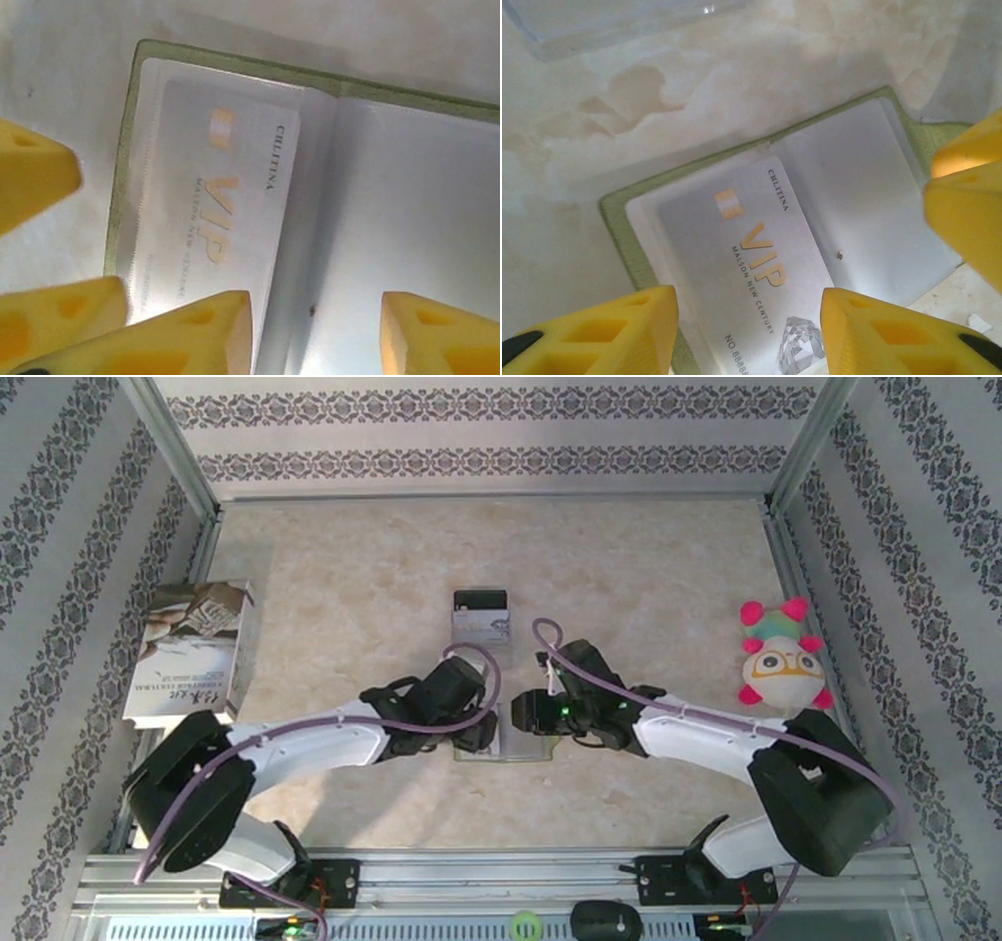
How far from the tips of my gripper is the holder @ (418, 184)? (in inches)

The gap is 2.0 in.

